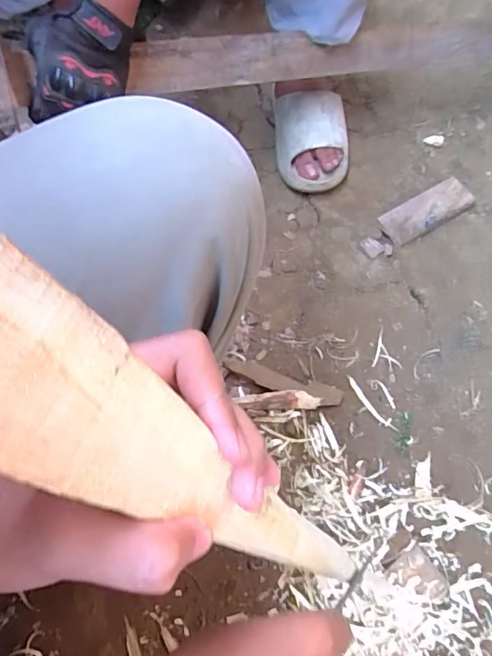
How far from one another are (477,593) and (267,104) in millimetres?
813

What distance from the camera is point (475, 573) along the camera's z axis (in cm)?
56.0

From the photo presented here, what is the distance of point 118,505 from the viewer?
0.495ft

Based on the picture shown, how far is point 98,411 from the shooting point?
5.42 inches

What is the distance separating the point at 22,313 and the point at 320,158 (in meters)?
0.760

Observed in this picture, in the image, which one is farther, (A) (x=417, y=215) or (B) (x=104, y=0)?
(A) (x=417, y=215)

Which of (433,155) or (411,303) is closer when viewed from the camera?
(411,303)

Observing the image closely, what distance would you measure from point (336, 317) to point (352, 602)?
37.2 cm

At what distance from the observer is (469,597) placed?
1.798 ft

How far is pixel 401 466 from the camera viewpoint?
0.632m

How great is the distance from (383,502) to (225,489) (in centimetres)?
46.6

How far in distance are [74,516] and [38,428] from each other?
0.165ft

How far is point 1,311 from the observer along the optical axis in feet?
0.363

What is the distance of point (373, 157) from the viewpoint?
86.3cm

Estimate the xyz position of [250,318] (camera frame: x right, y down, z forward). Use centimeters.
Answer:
(0.7, -1.4, 73.2)

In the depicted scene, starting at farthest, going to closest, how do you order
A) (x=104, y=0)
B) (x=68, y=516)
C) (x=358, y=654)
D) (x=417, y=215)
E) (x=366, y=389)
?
1. (x=417, y=215)
2. (x=366, y=389)
3. (x=104, y=0)
4. (x=358, y=654)
5. (x=68, y=516)

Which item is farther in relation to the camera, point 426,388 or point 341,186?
point 341,186

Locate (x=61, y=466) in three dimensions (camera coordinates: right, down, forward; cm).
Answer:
(-4.8, 3.6, 13.2)

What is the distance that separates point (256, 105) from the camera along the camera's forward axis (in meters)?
0.917

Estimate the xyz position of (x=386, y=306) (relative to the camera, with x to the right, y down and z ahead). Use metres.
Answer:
(0.210, -0.032, 0.754)

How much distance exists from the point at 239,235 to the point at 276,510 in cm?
12.8

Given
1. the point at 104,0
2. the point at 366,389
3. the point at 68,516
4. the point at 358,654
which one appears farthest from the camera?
the point at 366,389

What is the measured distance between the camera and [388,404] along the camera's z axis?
684 millimetres
